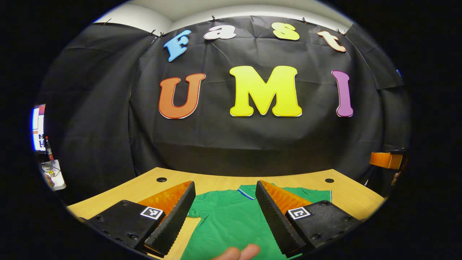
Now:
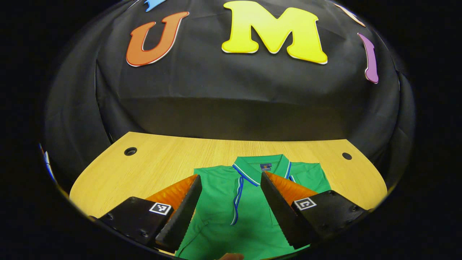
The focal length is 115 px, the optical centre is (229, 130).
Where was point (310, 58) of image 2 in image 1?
[289, 114]
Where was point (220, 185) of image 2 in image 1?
[229, 202]
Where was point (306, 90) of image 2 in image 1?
[287, 137]
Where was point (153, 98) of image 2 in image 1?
[182, 144]
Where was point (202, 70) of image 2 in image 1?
[218, 129]
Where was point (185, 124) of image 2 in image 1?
[205, 164]
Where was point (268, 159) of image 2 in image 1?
hidden
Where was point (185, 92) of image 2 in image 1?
[207, 143]
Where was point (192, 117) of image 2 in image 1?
[210, 160]
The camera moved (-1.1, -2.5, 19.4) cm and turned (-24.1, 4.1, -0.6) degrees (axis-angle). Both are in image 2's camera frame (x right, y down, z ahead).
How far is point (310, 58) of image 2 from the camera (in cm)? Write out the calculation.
Same point in image 1: (289, 114)
Lens distortion: too large to triangulate
Depth ≈ 22.1 cm
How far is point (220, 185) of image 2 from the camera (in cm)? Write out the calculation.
Same point in image 1: (229, 202)
Lens distortion: too large to triangulate
Depth ≈ 27.0 cm
